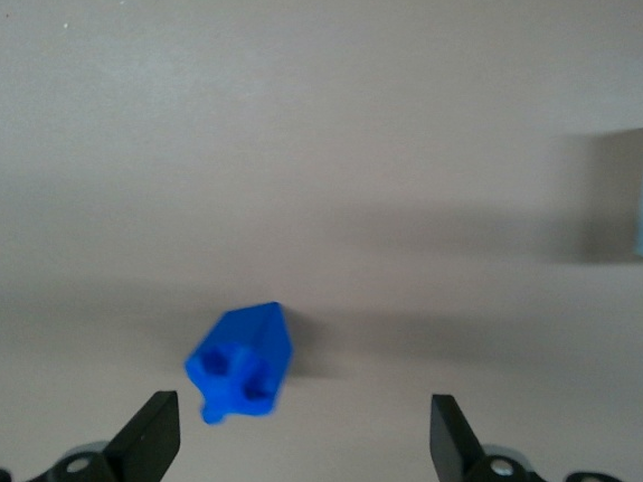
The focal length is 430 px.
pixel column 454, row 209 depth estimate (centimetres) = 30.9
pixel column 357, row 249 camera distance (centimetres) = 32.2
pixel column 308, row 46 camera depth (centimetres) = 29.5
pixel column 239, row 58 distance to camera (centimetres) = 30.0
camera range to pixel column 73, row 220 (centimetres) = 33.5
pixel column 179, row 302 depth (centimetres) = 34.3
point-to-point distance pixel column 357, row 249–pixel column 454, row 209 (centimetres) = 7.7
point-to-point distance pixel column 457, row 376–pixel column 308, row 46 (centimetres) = 27.1
